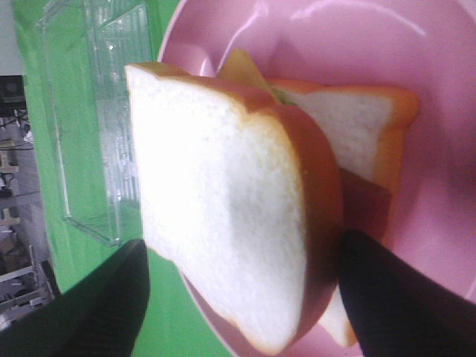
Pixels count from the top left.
Question: Would the gripper still be short of the top slice located at (x=224, y=209) after advancing 1 centimeter in the direction it points? True or false?
Answer: true

Question: What move in the plane normal to the approach direction makes the tool tip face the top slice located at (x=224, y=209) head-on, in cm? Just the number. Use signs: + is right and down.
Answer: -0.5, -0.7

